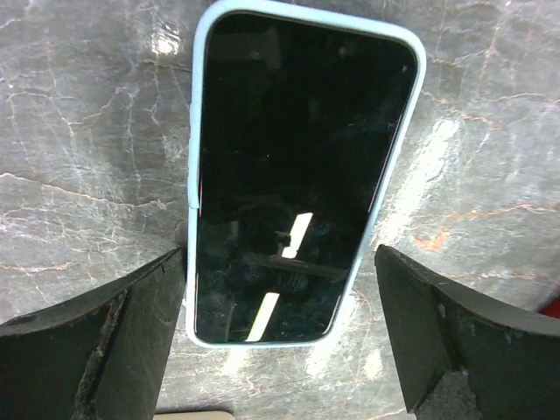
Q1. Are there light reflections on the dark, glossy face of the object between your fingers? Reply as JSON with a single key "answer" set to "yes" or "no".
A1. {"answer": "yes"}

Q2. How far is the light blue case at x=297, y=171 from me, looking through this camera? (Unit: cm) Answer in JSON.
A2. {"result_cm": 12.9}

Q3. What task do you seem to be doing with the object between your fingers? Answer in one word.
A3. Grasping

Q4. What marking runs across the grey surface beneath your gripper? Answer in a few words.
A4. Thin, crack-like veins

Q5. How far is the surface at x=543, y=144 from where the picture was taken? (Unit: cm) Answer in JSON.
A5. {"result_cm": 15.3}

